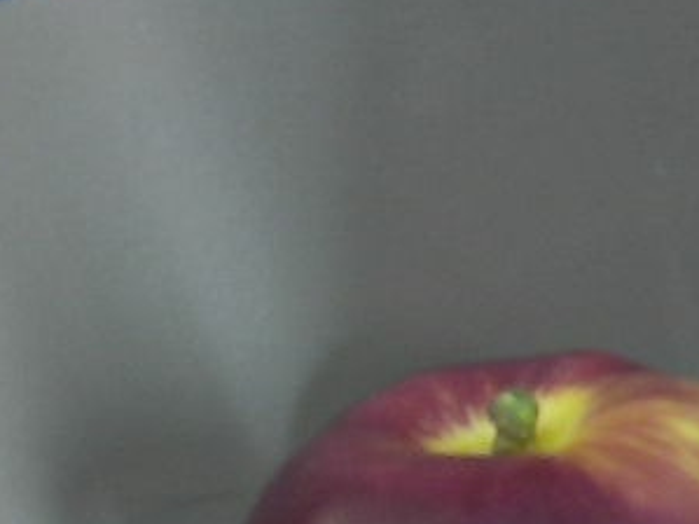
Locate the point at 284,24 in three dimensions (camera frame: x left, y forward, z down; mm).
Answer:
(9, 161, -34)

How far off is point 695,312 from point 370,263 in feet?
0.16

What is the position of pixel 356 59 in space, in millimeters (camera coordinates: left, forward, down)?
(-1, 160, -29)

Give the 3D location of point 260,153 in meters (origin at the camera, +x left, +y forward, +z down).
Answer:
(0.013, 0.162, -0.016)

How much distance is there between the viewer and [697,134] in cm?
15.6

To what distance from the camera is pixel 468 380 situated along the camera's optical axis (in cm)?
15.2

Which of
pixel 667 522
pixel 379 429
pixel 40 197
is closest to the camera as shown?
pixel 667 522

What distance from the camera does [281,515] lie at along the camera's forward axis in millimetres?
138

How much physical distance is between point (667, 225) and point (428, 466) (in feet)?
0.18

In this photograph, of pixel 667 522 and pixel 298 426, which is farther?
pixel 298 426

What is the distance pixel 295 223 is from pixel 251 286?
0.01 meters

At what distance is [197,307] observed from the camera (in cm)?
16.5

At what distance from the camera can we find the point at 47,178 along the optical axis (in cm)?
16.6

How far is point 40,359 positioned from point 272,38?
0.06m

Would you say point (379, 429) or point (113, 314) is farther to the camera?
point (113, 314)

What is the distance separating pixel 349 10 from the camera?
0.526 feet

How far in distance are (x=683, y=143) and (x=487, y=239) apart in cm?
3.2

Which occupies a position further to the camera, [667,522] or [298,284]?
[298,284]

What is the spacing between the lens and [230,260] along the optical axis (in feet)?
0.54

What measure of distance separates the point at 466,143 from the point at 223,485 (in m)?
0.06

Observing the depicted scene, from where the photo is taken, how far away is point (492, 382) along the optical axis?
15.0 cm

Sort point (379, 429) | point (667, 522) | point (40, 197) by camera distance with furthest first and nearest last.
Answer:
point (40, 197) > point (379, 429) > point (667, 522)

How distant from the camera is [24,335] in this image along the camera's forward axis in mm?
167
